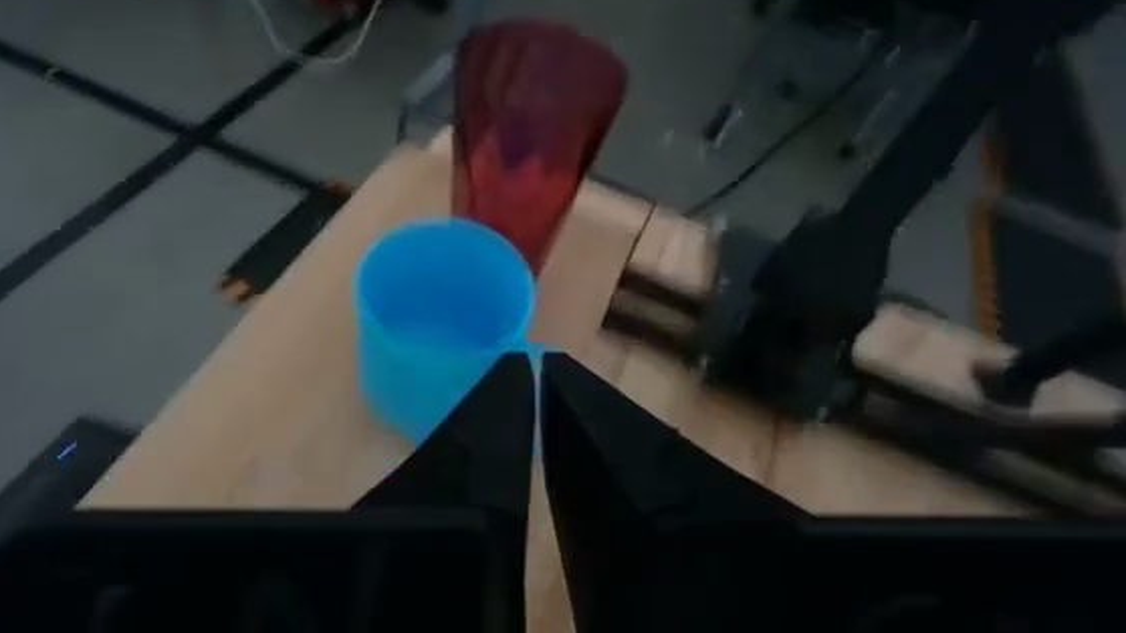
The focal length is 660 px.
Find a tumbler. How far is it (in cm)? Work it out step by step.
Position in the image: (529, 125)
Edge pixels: (455, 103), (589, 169)
Size in pixels = √((589 - 455)² + (169 - 103)²) = 149 px
Real size ≈ 7.8 cm
Distance from the camera = focal length × real size / size in pixels = 660 × 7.8 / 149 = 34.6 cm
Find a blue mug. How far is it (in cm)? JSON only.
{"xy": [436, 319], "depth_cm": 37.3}
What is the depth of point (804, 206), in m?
2.203
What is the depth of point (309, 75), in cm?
228.5
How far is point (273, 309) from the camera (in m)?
0.397
